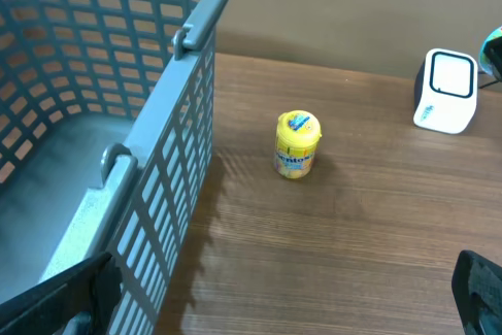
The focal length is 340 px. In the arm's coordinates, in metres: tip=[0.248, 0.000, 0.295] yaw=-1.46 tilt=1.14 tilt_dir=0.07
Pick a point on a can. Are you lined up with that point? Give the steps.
Can: at (299, 126)
Spot straight below the gripper: below the image
Offset right in the image ~ 0.034 m
Offset up in the image ~ 0.261 m
Image right, in the arm's axes = (cos(yaw), sin(yaw)) = (cos(-1.46), sin(-1.46)) = (0.111, -0.994)
Image up, in the arm's axes = (-sin(yaw), cos(yaw)) = (0.994, 0.111)
Move = offset right * image right + offset up * image up = 0.034 * (0.111, -0.994) + 0.261 * (0.994, 0.111) = (0.263, -0.005) m
Target = tip + move = (0.248, 0.000) + (0.263, -0.005) = (0.511, -0.005) m
Distance to move = sqrt(0.263**2 + (-0.005)**2) = 0.263 m
Lined up (within 0.02 m)? 0.263 >= 0.02, so no
